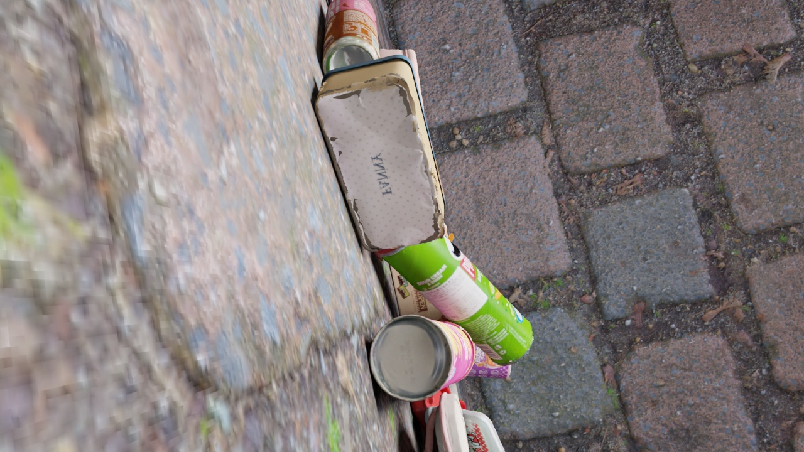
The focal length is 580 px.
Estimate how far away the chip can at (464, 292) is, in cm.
67.6
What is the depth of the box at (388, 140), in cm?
52.5
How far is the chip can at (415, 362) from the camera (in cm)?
56.3
